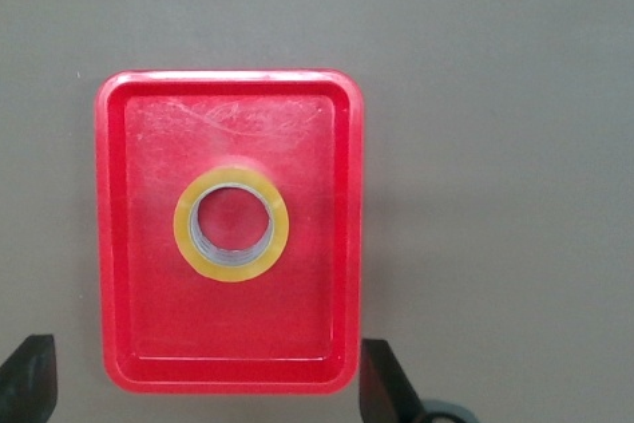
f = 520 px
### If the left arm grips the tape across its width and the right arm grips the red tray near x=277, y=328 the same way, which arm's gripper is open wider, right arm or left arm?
right arm

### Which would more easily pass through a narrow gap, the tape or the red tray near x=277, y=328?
the tape

